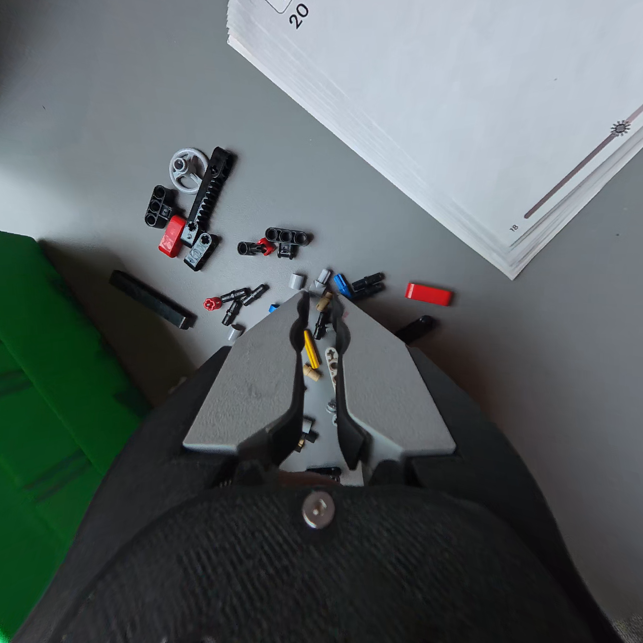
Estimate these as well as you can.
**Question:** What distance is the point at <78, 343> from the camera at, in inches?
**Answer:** It's roughly 6.2 inches from the lens.

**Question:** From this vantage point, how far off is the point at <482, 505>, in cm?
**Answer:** It's roughly 5.4 centimetres from the lens.

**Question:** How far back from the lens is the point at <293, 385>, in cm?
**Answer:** The point at <293, 385> sits about 8.0 centimetres away.

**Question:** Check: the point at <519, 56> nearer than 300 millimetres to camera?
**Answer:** yes

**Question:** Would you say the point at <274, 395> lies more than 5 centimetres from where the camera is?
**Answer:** yes

